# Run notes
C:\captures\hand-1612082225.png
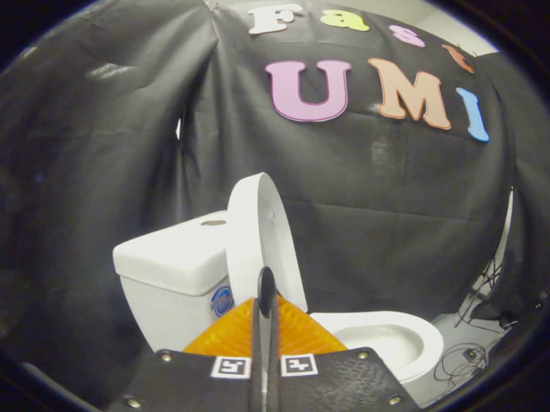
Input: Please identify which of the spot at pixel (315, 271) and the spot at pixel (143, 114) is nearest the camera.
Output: The spot at pixel (143, 114)
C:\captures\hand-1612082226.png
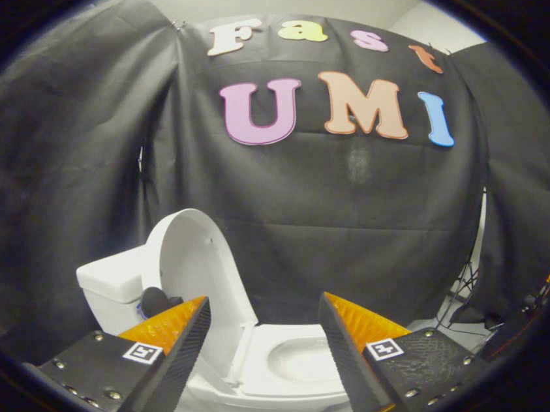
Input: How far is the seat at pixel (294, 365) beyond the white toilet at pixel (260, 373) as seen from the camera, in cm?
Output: 7.0 centimetres
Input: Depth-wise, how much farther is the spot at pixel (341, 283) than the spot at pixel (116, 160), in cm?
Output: 22.8 centimetres
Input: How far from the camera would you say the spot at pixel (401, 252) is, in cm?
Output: 69.0 centimetres
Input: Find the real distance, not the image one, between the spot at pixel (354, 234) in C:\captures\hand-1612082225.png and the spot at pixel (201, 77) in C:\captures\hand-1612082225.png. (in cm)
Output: 83.1 centimetres
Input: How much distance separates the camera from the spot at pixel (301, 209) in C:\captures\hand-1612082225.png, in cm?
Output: 70.0 centimetres
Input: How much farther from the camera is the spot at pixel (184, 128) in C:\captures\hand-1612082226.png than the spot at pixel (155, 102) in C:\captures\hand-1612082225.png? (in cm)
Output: 27.5 centimetres
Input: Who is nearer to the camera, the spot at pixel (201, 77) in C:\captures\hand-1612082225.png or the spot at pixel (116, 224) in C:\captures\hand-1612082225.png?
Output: The spot at pixel (116, 224) in C:\captures\hand-1612082225.png
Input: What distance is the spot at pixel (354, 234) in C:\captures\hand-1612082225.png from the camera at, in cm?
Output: 67.4 centimetres
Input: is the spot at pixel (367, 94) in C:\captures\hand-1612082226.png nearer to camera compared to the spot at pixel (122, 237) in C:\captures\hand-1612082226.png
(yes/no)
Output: No
